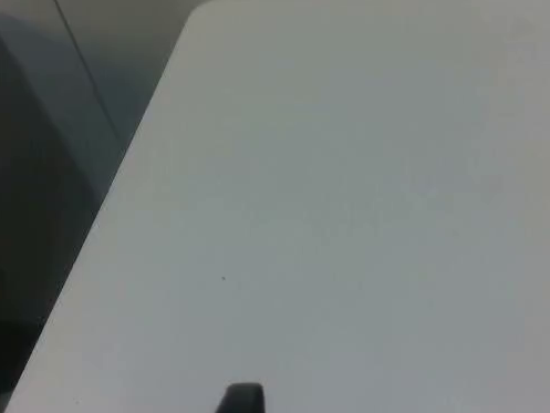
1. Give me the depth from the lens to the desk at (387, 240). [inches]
18.8 inches
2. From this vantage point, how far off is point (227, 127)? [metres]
0.605 metres
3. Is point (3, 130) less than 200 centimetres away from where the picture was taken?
Yes
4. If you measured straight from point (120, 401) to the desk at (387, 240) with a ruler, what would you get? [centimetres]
20.9 centimetres
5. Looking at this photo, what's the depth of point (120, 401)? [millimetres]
407 millimetres
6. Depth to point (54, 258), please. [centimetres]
125.6 centimetres
